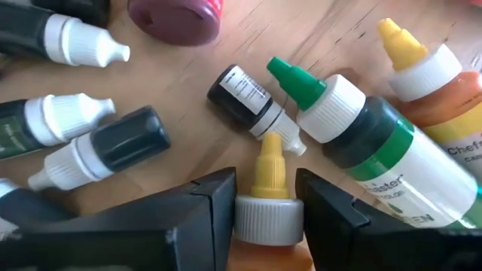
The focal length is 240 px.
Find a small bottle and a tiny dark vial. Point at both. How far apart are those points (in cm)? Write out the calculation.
Small bottle: pixel (268, 202), depth: about 8.0 cm
Tiny dark vial: pixel (248, 98), depth: about 9.2 cm
Gap across the image: about 3.7 cm
Depth gap = 9.2 - 8.0 = 1.2 cm
Straight-line distance = sqrt(gap across the image^2 + depth gap^2) = sqrt(3.7^2 + 1.2^2) = 3.9 cm
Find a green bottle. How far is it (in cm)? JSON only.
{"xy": [370, 147], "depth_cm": 8.9}
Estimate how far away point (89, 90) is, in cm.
9.6
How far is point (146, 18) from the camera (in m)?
0.094
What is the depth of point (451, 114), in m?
0.104
